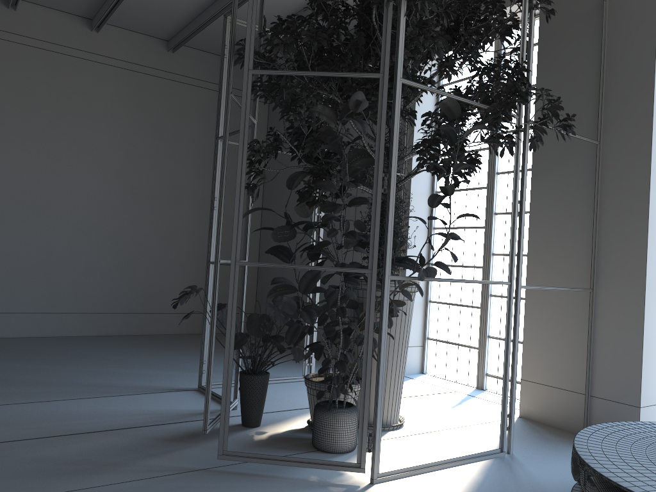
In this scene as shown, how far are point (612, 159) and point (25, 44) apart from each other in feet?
23.1

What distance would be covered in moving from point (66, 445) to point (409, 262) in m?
2.43

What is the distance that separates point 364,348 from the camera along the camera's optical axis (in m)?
3.13

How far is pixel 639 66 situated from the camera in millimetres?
4181

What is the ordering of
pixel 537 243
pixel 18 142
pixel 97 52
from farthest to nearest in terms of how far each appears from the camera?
1. pixel 97 52
2. pixel 18 142
3. pixel 537 243

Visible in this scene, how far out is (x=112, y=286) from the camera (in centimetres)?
797

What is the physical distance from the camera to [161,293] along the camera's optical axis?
836 cm

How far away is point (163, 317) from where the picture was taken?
8.38m

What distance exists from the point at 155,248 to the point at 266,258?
1.73 m

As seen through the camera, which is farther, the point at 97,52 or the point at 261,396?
the point at 97,52

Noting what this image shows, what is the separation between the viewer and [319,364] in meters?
6.68

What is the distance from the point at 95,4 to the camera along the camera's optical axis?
7.28 meters

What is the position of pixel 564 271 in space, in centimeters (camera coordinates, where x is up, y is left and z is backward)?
(-20, -190, -456)

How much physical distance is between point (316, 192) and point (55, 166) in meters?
5.15

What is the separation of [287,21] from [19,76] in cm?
490

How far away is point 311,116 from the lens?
3.69m

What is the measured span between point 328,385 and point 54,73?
612cm

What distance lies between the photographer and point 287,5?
697 cm

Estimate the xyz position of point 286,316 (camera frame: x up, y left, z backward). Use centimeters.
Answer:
(-46, 27, -372)

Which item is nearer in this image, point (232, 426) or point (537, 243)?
point (232, 426)

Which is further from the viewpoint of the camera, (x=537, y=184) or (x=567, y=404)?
(x=537, y=184)

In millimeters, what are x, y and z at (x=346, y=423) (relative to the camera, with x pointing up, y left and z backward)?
(-1121, -115, -3581)

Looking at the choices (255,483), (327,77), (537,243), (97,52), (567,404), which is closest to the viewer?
(255,483)
